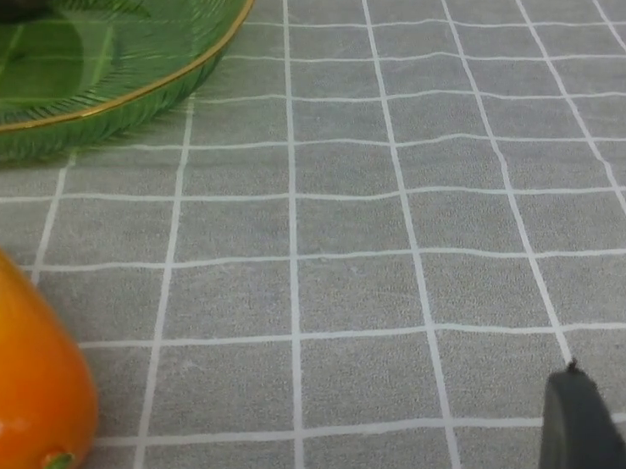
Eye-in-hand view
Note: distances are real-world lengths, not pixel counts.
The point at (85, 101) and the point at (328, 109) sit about 12.1 cm from each other.
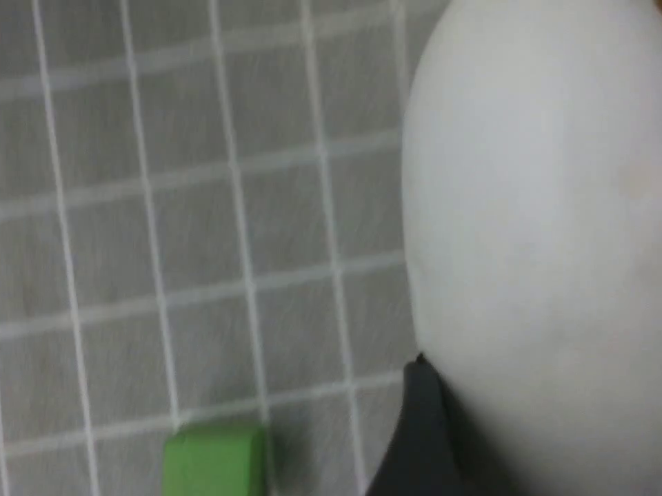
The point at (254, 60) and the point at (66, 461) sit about 19.5 cm from each other.
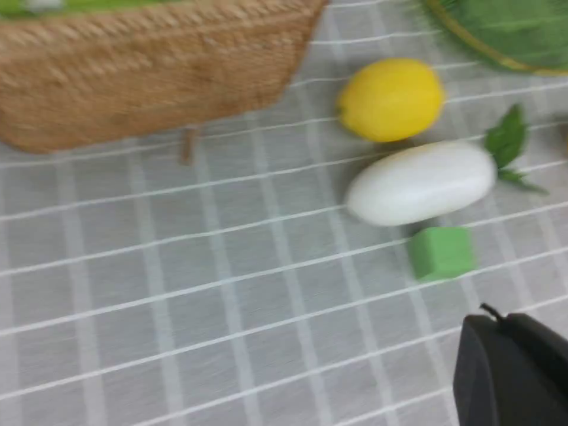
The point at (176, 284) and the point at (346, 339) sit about 13.3 cm from each other.
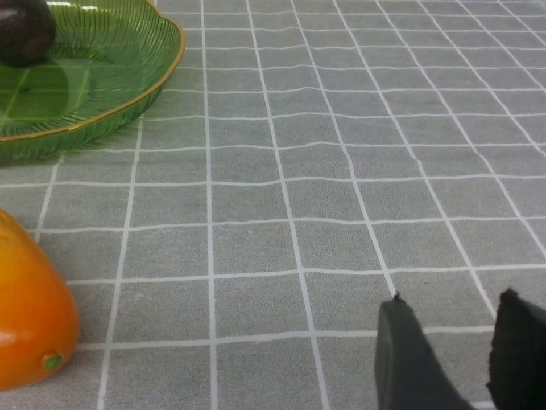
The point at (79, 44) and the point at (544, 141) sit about 40.2 cm from each other.
